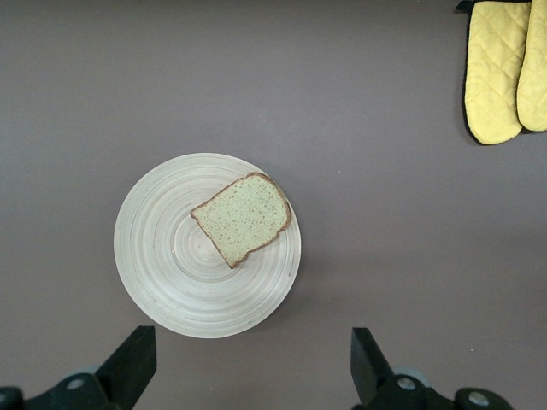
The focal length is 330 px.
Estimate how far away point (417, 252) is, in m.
0.555
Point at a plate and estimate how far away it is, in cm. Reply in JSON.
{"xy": [170, 274], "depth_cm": 55.9}
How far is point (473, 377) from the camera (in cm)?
56.3
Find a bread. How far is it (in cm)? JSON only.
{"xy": [243, 219], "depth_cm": 52.1}
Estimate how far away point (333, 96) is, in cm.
54.4
